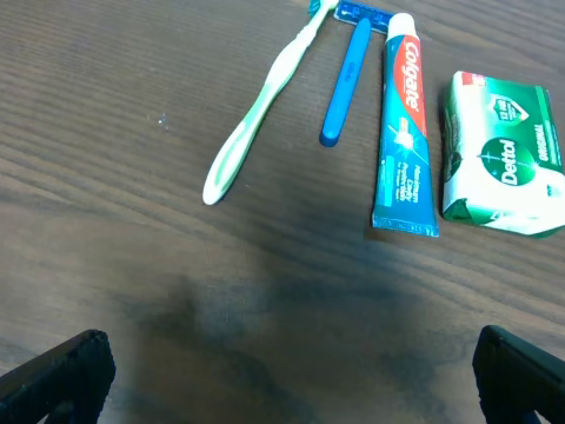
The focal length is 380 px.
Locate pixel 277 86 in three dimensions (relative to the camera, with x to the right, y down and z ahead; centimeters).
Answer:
(-0.3, -7.2, 21.9)

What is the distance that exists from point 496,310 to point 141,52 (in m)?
0.24

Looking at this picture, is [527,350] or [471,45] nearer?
[527,350]

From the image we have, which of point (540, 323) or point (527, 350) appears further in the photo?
point (540, 323)

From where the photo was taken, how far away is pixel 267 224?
189mm

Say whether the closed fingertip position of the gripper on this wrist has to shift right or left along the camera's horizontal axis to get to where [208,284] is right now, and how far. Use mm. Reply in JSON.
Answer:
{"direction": "left", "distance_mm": 33}

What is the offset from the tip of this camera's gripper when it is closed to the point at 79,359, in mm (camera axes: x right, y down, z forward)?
(-43, -2, -13)

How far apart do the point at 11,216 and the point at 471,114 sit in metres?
0.23

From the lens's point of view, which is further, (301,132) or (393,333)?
(301,132)

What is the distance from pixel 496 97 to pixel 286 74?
11.6 cm

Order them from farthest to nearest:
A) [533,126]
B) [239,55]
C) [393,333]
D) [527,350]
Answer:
[239,55] > [533,126] > [393,333] > [527,350]

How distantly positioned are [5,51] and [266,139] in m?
0.16

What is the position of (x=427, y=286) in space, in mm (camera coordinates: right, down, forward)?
(70, 36, 184)

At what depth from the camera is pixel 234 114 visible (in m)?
0.21

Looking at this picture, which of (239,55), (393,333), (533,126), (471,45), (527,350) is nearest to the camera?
(527,350)

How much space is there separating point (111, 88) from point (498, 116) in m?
0.21

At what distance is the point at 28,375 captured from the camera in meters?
0.07

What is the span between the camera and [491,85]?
0.21 meters

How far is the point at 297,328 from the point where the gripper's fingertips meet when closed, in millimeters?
77

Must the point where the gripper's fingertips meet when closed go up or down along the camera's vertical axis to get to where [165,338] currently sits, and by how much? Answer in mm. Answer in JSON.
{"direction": "down", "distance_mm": 20}

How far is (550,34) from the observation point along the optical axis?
27.7cm

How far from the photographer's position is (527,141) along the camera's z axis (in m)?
0.19

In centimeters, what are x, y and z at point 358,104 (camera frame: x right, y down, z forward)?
(4.5, -6.4, 22.8)

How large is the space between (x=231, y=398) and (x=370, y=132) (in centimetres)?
15.5

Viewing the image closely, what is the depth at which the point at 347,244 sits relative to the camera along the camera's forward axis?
0.19 meters

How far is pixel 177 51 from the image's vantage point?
9.12 inches

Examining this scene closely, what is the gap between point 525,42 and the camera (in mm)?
269
